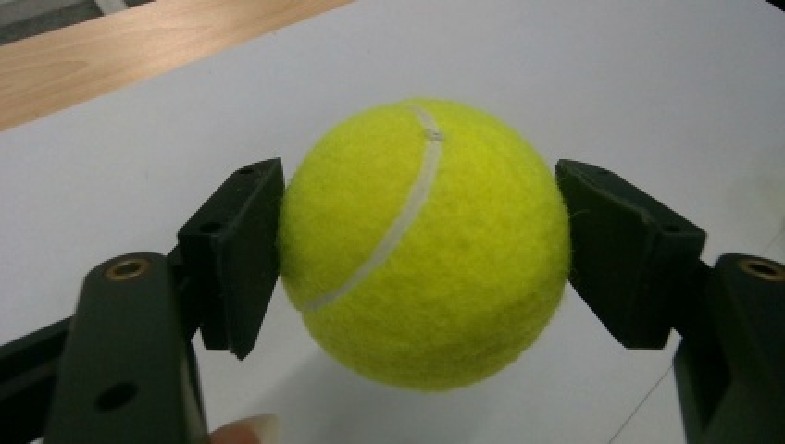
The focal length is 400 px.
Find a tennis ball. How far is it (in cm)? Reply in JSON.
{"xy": [423, 232], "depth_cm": 6.2}
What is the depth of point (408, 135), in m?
0.066
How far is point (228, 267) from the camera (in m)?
0.072
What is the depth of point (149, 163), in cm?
21.2
